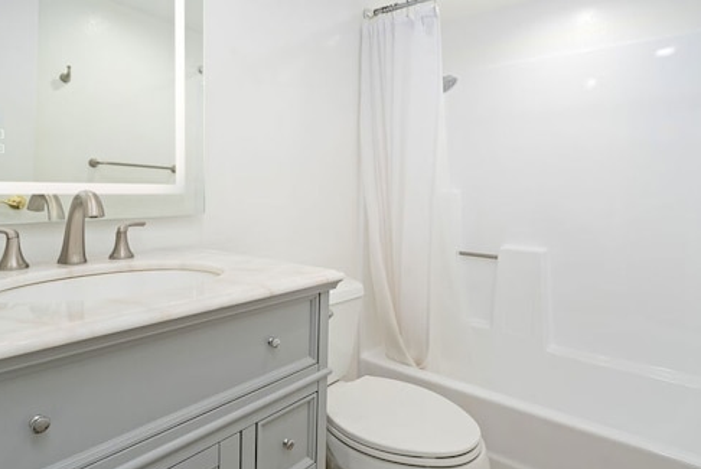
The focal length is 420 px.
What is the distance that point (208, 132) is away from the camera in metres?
1.34

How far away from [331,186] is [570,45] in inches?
58.3

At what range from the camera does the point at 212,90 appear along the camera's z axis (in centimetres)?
134

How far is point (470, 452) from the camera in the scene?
1.16 meters

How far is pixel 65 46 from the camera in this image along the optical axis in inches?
41.5

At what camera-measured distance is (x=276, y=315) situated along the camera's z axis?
2.97 feet

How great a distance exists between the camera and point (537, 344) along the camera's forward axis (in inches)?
85.8

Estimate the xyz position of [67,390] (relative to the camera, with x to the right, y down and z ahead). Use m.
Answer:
(-0.39, 0.21, 0.61)

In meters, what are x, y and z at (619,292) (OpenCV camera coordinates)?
(1.30, 0.27, 2.01)

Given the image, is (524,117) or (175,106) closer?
(175,106)

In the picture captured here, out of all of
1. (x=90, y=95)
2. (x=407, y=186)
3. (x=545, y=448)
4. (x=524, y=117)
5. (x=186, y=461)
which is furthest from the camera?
(x=524, y=117)

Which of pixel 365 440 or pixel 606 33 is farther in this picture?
pixel 606 33

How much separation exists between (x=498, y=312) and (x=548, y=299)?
27 centimetres

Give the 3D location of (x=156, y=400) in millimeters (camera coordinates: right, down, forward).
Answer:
(-315, 267, 714)

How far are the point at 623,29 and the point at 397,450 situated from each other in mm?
2136

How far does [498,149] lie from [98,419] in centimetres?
220

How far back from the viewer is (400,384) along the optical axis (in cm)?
153

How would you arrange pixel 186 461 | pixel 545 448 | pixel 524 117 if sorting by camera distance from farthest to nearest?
pixel 524 117
pixel 545 448
pixel 186 461

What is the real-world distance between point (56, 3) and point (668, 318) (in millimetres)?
2535

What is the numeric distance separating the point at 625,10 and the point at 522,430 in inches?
77.6

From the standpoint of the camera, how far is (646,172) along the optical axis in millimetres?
1910

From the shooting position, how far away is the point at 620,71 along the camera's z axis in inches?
76.3

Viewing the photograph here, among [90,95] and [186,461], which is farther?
[90,95]
